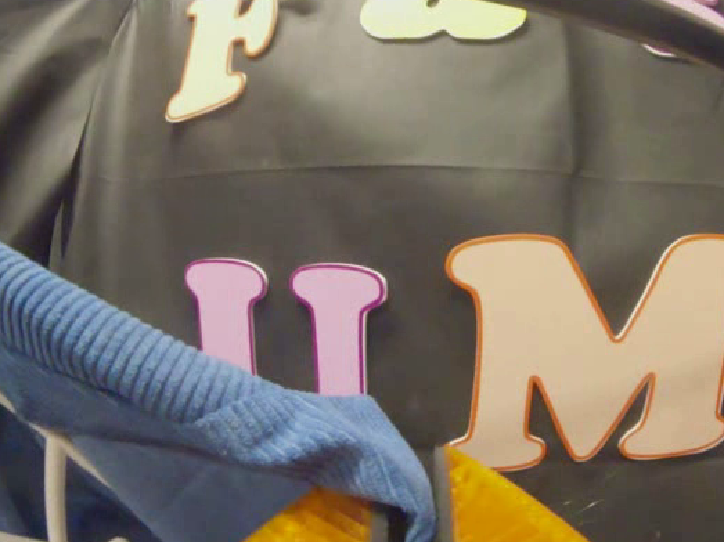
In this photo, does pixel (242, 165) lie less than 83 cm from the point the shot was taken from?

yes

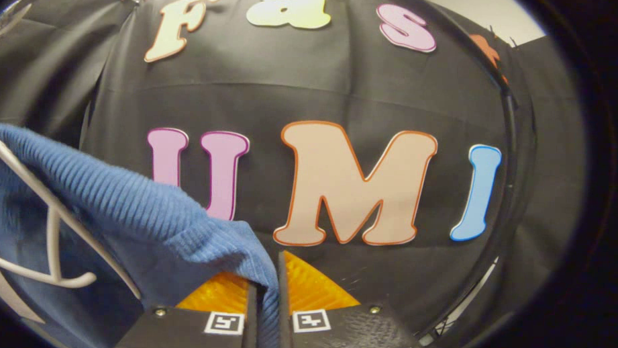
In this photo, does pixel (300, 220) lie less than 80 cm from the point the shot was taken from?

yes

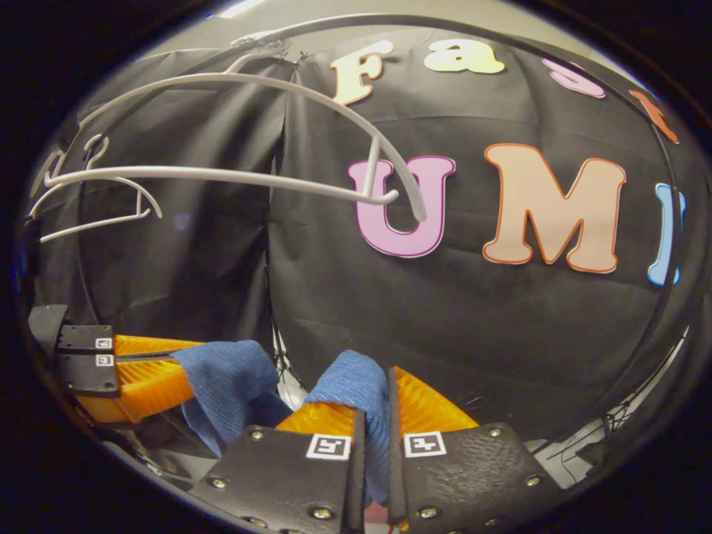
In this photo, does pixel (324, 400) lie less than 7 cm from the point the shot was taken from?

no

